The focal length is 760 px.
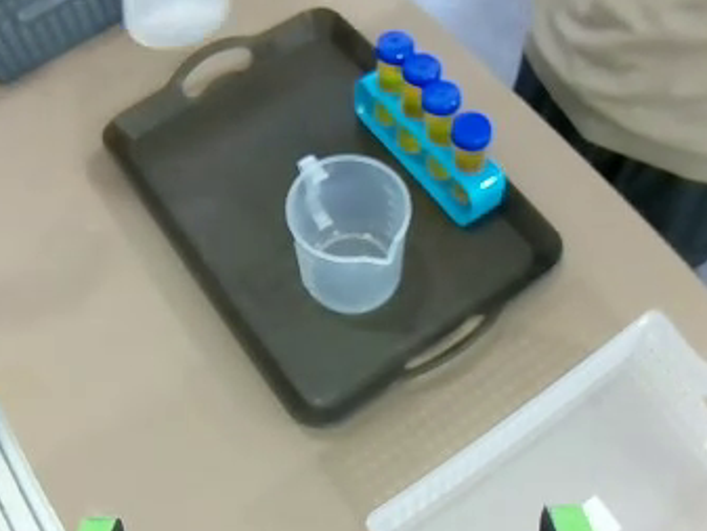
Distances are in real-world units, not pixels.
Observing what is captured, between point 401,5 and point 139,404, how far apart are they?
20.70 inches

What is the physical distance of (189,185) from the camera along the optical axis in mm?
732

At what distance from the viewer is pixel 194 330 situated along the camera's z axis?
666 millimetres

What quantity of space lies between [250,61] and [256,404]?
37.7 centimetres

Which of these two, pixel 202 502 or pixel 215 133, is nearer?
pixel 202 502

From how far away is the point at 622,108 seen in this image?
755 mm

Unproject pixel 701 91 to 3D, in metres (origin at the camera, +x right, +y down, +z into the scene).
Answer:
(0.340, -0.173, 0.680)

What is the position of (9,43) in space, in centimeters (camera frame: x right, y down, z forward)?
(-37.8, -25.2, 76.3)

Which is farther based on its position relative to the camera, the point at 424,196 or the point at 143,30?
the point at 424,196

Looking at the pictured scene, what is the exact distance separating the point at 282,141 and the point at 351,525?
0.378 m

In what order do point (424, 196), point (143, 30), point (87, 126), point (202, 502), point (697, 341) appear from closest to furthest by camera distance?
point (143, 30) < point (202, 502) < point (697, 341) < point (424, 196) < point (87, 126)

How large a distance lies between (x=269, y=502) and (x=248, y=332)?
14.6cm

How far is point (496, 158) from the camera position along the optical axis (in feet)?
2.423

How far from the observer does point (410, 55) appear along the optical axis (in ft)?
2.136

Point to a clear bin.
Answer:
(601,515)

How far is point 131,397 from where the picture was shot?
63.8cm

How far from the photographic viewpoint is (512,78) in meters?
1.954

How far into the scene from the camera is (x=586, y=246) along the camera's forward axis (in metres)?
0.694
